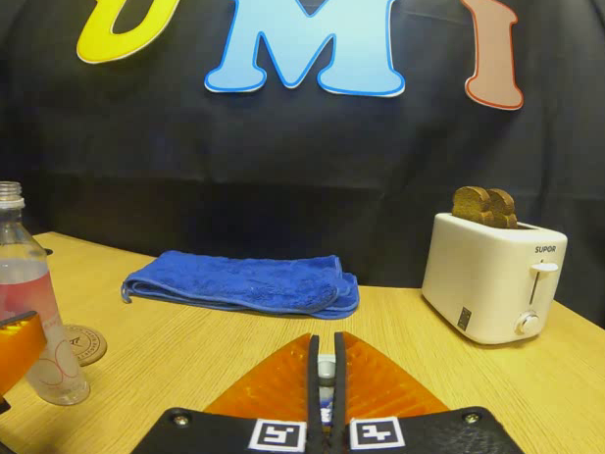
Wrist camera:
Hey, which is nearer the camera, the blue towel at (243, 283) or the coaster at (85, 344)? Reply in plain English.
Going with the coaster.
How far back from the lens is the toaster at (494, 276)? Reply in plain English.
I'd say 306 millimetres.
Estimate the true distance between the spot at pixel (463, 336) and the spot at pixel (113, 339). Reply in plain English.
Straight line: 434 millimetres.
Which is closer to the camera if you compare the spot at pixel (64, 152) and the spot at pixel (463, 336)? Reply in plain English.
The spot at pixel (463, 336) is closest.
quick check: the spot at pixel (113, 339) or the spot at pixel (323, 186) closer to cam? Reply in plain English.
The spot at pixel (113, 339) is closest.
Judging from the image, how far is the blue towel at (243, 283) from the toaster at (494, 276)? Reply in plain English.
They're about 338 millimetres apart.
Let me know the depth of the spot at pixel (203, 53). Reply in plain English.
The camera is 478 millimetres from the spot at pixel (203, 53).
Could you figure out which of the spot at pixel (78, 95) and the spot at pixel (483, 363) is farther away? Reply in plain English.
The spot at pixel (78, 95) lies farther out.
